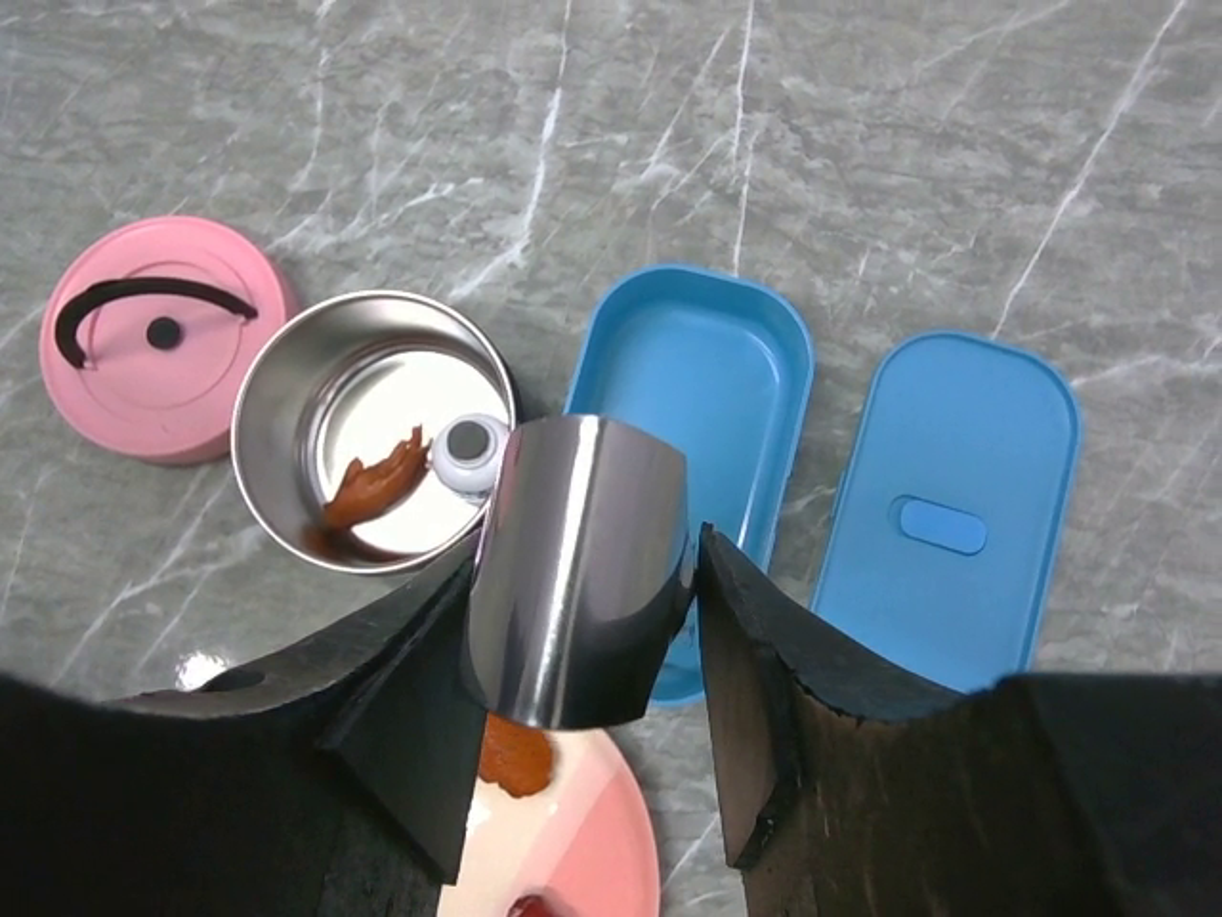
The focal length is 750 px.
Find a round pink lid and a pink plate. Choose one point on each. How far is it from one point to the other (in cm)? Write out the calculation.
Round pink lid: at (159, 319), depth ~ 36.1 cm
Pink plate: at (575, 845), depth ~ 33.1 cm
Difference across the image ~ 31.4 cm
Depth difference = 36.1 - 33.1 = 3.0 cm
Total distance = sqrt(difference across the image**2 + depth difference**2) = sqrt(31.4**2 + 3.0**2) = 31.5 cm
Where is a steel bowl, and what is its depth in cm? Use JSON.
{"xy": [371, 363], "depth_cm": 36.1}
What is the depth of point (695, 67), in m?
0.401
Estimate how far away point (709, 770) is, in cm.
34.4
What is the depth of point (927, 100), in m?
0.396
